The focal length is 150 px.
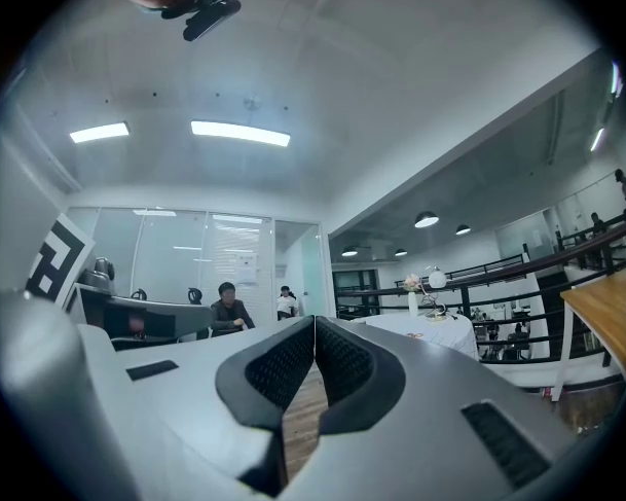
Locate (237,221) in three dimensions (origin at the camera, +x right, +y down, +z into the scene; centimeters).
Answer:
(-120.4, -45.0, 229.1)

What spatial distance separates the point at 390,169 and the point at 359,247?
12.008 ft

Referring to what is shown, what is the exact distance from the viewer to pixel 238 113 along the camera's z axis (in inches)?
61.27

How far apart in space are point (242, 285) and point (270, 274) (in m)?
0.467

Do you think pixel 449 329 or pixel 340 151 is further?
pixel 340 151

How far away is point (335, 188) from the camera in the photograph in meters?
2.858

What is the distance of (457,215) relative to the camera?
13.346 ft

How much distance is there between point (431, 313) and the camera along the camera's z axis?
1.067 metres

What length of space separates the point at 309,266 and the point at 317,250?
0.437m

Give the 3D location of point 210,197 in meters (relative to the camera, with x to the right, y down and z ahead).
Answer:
(-1.666, -0.840, 2.127)

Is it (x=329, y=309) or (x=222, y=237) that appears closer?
(x=222, y=237)

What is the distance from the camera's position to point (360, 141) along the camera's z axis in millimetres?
2115

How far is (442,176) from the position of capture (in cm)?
263.9

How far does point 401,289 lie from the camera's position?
1.603m

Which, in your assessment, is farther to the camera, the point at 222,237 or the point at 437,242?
the point at 437,242

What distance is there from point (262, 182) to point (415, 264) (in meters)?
6.308

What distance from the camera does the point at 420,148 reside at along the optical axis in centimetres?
124.0

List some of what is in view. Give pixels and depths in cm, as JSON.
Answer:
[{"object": "flower vase", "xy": [411, 296], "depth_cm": 115.1}, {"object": "table", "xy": [430, 330], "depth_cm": 74.0}]
